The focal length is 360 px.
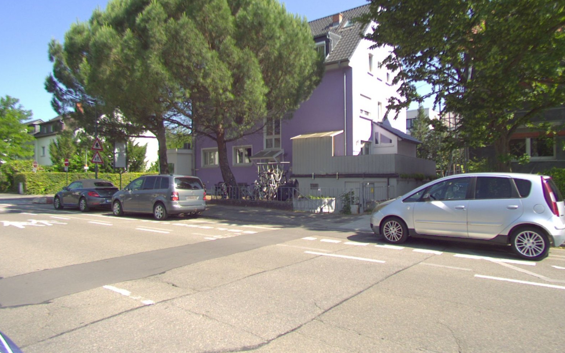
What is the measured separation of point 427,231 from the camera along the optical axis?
7380 millimetres

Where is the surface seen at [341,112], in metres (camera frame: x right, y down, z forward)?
(3.44, -3.61, 20.52)

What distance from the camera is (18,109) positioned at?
4494cm

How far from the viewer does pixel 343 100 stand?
20.5 m

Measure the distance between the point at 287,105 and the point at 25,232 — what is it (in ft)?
33.2

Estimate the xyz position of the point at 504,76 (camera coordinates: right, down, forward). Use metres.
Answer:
(5.87, -2.56, 9.29)

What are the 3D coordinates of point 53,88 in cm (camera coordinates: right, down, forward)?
(-1414, -529, 2243)

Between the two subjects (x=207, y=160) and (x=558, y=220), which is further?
(x=207, y=160)

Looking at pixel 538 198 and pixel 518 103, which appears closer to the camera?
pixel 538 198

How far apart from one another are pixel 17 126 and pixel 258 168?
122 ft

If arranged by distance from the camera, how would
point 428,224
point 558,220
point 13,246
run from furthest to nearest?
point 13,246 → point 428,224 → point 558,220

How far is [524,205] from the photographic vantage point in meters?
6.31

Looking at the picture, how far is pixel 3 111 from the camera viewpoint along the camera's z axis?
43.1 metres

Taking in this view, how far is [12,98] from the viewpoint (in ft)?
141

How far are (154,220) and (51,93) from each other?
48.2ft

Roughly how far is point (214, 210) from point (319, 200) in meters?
4.92

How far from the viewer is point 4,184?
36.7 metres

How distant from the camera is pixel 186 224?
12042mm

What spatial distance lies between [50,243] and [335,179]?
13519 millimetres

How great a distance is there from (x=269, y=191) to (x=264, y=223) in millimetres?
7273

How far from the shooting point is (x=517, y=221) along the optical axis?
6.34m

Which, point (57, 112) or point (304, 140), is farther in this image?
point (57, 112)

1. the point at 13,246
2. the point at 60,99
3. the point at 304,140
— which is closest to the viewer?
the point at 13,246
